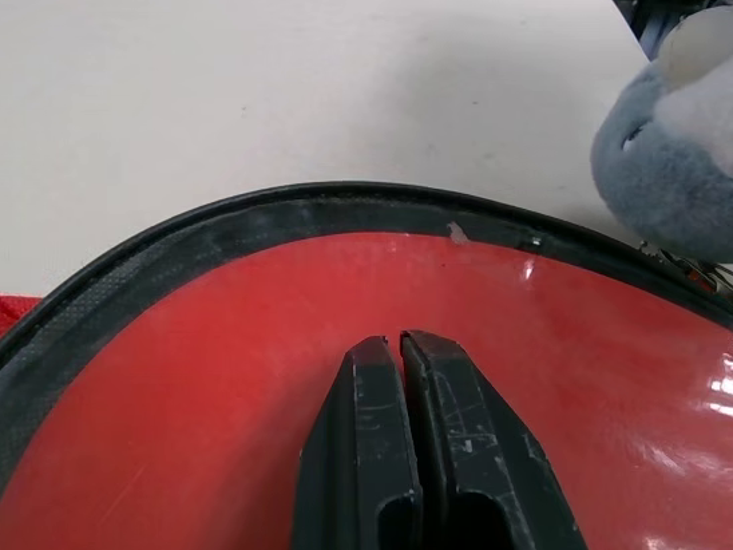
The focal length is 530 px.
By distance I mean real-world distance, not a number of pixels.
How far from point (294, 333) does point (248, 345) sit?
1.0 centimetres

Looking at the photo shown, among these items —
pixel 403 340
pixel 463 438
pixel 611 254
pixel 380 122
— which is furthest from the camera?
pixel 380 122

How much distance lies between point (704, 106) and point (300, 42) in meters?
0.17

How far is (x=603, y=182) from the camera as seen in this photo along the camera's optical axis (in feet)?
0.47

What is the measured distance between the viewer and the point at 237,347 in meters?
0.11

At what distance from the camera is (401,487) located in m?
0.06

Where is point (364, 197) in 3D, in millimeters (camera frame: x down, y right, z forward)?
(-21, -1, 145)

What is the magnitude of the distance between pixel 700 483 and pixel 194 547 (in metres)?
0.10

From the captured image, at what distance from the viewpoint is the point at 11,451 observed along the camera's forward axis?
87mm

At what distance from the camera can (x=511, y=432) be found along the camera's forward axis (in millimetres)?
69

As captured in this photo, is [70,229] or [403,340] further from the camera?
[70,229]

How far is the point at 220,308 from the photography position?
113mm

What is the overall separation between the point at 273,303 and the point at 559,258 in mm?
77

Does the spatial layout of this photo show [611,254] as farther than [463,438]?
Yes

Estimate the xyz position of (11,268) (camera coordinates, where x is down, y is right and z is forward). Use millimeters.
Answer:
(-2, -95, 136)

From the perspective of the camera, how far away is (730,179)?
116mm

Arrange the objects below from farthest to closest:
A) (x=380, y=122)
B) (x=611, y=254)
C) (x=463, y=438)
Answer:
(x=380, y=122) → (x=611, y=254) → (x=463, y=438)

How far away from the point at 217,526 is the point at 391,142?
14.1cm

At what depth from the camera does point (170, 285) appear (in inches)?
4.50

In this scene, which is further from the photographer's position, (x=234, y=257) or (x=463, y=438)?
(x=234, y=257)

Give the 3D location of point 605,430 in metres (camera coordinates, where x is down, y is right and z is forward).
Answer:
(0.033, 0.050, 0.112)

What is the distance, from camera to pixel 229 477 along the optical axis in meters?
0.09

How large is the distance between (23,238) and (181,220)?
0.180ft
